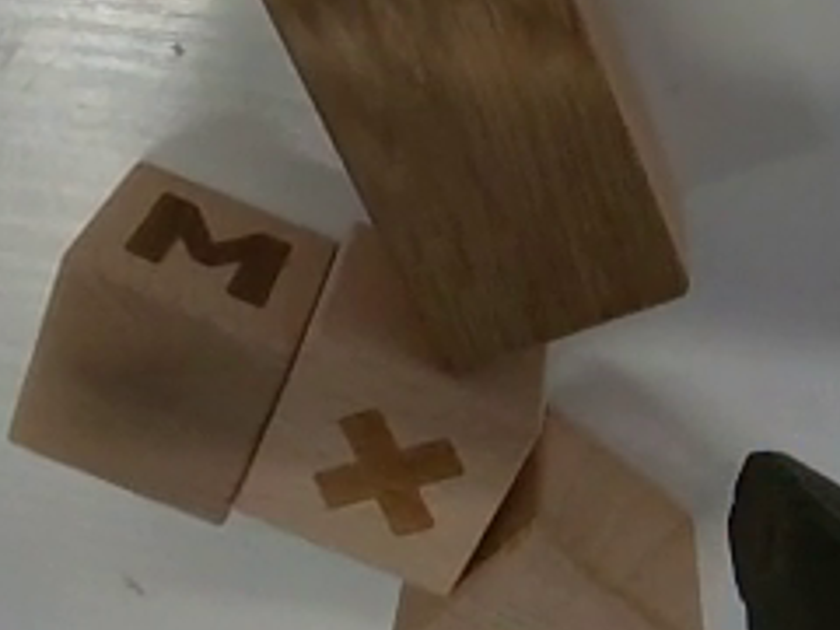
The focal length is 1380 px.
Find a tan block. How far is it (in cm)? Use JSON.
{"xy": [183, 306], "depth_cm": 16.1}
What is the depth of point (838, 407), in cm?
18.9
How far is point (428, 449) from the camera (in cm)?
16.5
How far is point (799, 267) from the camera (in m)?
0.180
